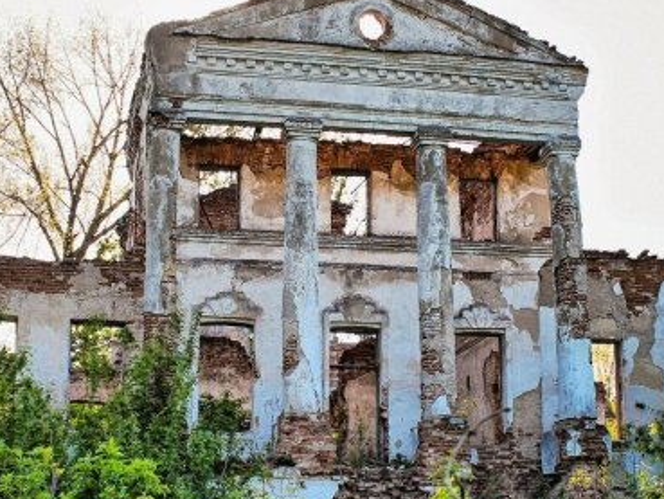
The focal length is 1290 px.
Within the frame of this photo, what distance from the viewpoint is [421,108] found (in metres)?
17.5

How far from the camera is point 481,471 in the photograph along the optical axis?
1730 cm

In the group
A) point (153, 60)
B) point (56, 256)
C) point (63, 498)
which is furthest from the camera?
point (56, 256)

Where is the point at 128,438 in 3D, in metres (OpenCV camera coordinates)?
(-1.97, 1.83, 12.38)

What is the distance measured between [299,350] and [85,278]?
4.23 metres

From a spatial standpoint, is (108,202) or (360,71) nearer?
(360,71)

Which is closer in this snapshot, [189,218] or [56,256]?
[189,218]

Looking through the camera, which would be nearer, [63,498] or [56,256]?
[63,498]

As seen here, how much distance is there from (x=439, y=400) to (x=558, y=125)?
4.29 m

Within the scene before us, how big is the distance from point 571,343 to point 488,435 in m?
2.98

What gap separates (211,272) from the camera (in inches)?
738

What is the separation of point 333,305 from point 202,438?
6.10 metres

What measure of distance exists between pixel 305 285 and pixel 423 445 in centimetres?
252

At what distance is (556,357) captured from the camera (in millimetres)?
18059

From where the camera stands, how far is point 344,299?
1911cm

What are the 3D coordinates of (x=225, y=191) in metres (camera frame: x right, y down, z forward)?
(-1.65, -0.89, 20.04)

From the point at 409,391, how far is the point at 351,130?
13.0ft

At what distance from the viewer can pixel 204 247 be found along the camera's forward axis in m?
18.8

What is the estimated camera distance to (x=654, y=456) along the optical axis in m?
17.7

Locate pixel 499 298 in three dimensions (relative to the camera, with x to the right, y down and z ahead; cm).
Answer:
(252, 73, 1953)

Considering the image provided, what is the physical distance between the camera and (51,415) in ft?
39.7

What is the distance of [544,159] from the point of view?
1792cm

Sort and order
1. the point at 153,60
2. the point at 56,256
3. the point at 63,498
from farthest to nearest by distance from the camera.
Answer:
1. the point at 56,256
2. the point at 153,60
3. the point at 63,498
